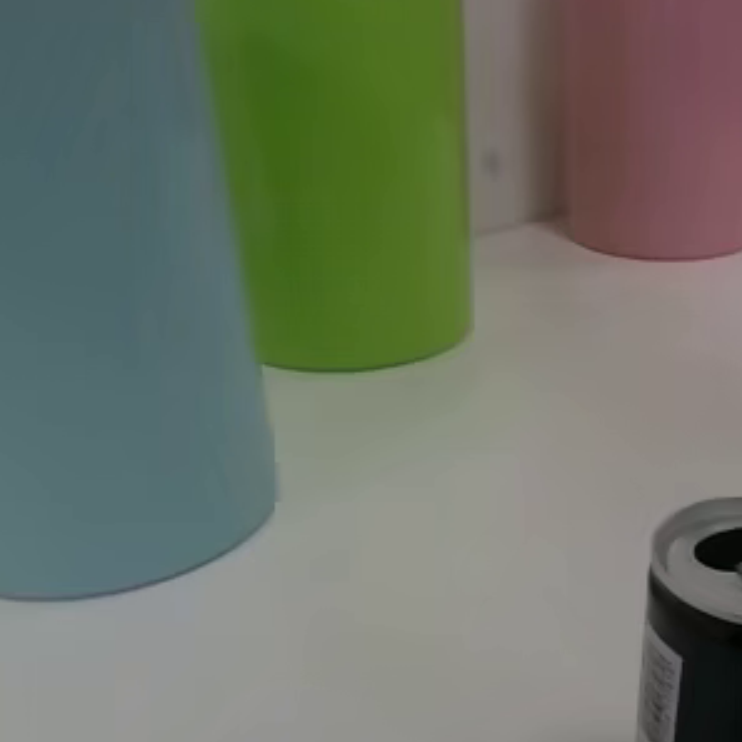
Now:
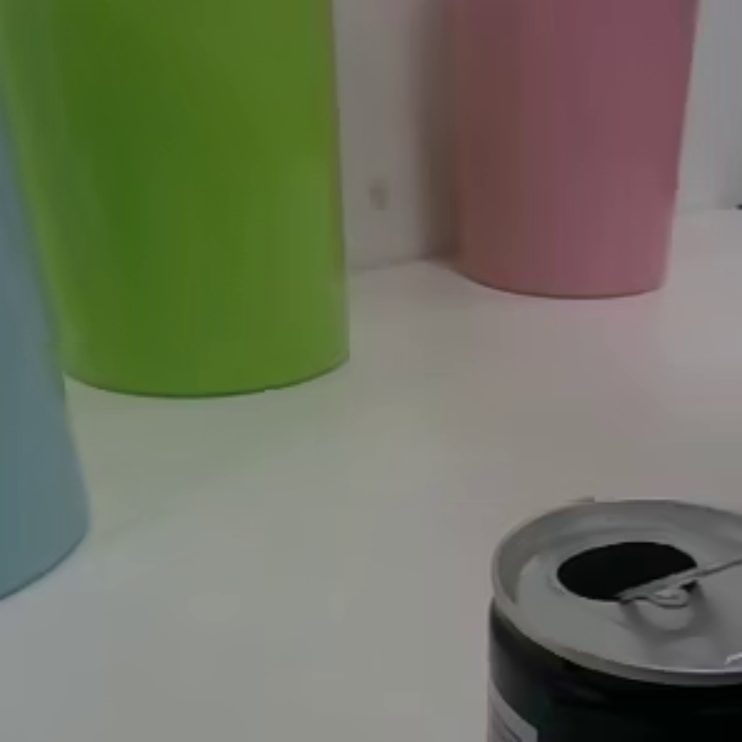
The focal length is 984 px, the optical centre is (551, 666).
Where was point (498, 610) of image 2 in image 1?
[655, 576]
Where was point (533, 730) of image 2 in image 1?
[679, 657]
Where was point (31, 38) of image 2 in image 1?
[219, 73]
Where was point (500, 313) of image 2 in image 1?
[606, 278]
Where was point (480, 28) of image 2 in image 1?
[589, 10]
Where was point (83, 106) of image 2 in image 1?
[261, 127]
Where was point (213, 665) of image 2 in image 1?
[399, 607]
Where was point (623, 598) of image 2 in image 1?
[739, 569]
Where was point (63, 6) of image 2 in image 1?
[247, 45]
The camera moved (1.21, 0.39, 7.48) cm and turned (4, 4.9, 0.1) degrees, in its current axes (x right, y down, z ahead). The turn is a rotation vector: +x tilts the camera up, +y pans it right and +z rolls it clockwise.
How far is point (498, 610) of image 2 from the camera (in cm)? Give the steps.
Match in image 1: (655, 576)
Lens distortion: small
Without the rotation = (655, 576) rotated by (-4, -4.9, -0.1) degrees = (570, 645)
Parallax in x = 570 − 498 = 72 px
Pixels from centre = 570 − 551 = 19 px
Depth = (focal length × move right − pixels from centre × move ahead) / parallax = (984 × 1.21 − 19 × 7.48) / 72 = (1190.64 − 142.12) / 72 = 1048.52 / 72 = 14.6 cm
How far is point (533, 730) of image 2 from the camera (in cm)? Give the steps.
Match in image 1: (679, 657)
Lens distortion: small
Without the rotation = (679, 657) rotated by (-4, -4.9, -0.1) degrees = (594, 725)
Parallax in x = 594 − 533 = 61 px
Pixels from centre = 594 − 551 = 43 px
Depth = (focal length × move right − pixels from centre × move ahead) / parallax = (984 × 1.21 − 43 × 7.48) / 61 = (1190.64 − 321.64) / 61 = 869 / 61 = 14.2 cm
